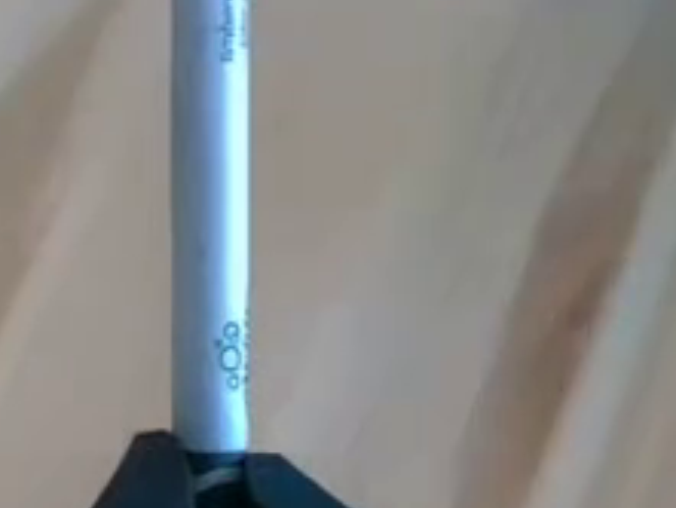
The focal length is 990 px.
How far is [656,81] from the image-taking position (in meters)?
0.198

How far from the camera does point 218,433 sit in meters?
0.096

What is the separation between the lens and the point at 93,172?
174 mm

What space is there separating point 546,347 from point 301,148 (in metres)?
0.055

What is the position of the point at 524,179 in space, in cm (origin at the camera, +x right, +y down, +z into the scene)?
(3.2, -1.3, 18.8)

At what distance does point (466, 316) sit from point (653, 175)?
43 millimetres

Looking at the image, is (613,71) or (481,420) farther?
(613,71)

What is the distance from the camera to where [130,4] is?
0.604 feet

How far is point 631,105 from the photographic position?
0.195 meters

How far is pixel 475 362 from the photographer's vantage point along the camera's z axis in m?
0.177

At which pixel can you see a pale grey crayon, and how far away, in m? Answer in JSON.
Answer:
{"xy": [212, 136], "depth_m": 0.099}

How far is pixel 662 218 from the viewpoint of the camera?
0.624 feet

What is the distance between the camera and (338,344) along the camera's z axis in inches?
6.83

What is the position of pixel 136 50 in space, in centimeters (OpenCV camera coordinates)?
(-3.7, -3.7, 18.2)

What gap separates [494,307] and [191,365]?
0.302 ft
